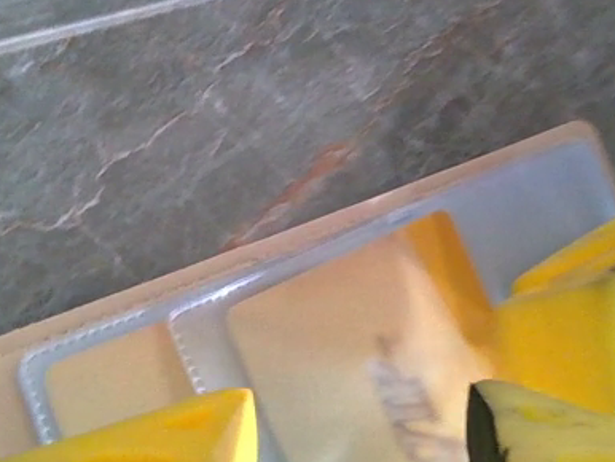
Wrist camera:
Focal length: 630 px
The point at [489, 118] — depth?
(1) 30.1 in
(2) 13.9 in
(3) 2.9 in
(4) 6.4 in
4
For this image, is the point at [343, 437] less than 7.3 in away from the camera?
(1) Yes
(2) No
1
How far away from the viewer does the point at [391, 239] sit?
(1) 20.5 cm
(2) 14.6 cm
2
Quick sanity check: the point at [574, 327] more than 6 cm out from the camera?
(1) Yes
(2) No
1
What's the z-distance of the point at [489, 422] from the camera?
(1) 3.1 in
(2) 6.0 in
1
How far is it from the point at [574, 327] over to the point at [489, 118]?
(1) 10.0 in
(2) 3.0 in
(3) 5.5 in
2
